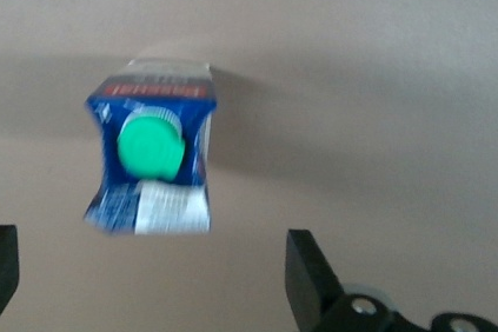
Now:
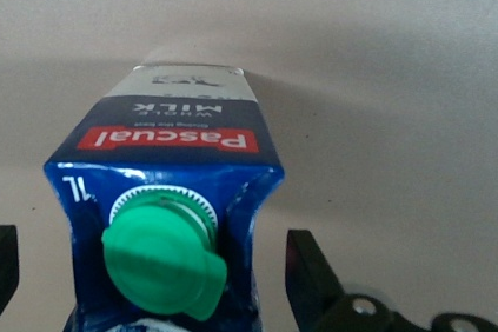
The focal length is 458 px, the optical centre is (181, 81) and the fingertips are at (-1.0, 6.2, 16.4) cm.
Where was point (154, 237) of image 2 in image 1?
[146, 135]
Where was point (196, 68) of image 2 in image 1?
[174, 62]
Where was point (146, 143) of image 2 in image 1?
[142, 92]
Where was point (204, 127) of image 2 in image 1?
[175, 85]
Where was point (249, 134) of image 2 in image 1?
[201, 89]
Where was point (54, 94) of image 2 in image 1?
[69, 82]
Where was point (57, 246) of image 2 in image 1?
[65, 203]
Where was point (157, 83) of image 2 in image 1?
[147, 68]
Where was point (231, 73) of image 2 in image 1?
[199, 66]
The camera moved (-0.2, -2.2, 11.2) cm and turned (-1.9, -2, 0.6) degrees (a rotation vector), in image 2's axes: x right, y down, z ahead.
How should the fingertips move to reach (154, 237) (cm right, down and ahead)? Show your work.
Same point in image 1: (146, 135)
Lens distortion: small
Corrected for the turn = (146, 135) rotated by (1.9, 2, -0.6) degrees = (163, 120)
Parallax in y = 120 − 237 = -117 px
Pixels from centre = 120 − 81 = 39 px
Depth = (focal length × move down − pixels from centre × move ahead) / parallax = (458 × (-2.2) − 39 × 11.2) / (-117) = (-1007.6 − 436.8) / (-117) = -1444.4 / (-117) = 12.3 cm
Right of the camera = (x − centre x) × depth / focal length = (154 − 181) × 12.3 / 458 = -0.7 cm
Down from the camera = (y − centre y) × depth / focal length = (237 − 81) × 12.3 / 458 = 4.2 cm
Offset = (right, down, depth) − fingertips = (-0.7, 4.2, 12.3) − (-1.0, 6.2, 16.4) = (0.3, -2.0, -4.1) cm
Between the fingers? no
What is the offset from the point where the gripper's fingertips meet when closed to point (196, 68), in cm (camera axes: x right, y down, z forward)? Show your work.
Same point in image 1: (174, 62)
Lens distortion: small
Corrected for the turn = (174, 62) rotated by (1.9, 2, -0.6) degrees = (190, 47)
Parallax in y = 47 − 68 = -21 px
Pixels from centre = 47 − 81 = -34 px
Depth = (focal length × move down − pixels from centre × move ahead) / parallax = (458 × (-2.2) − (-34) × 11.2) / (-21) = (-1007.6 − (-380.8)) / (-21) = -626.8 / (-21) = 29.8 cm
Right of the camera = (x − centre x) × depth / focal length = (196 − 181) × 29.8 / 458 = 1.0 cm
Down from the camera = (y − centre y) × depth / focal length = (68 − 81) × 29.8 / 458 = -0.8 cm
Offset = (right, down, depth) − fingertips = (1.0, -0.8, 29.8) − (-1.0, 6.2, 16.4) = (2.0, -7.0, 13.4) cm
Between the fingers? no
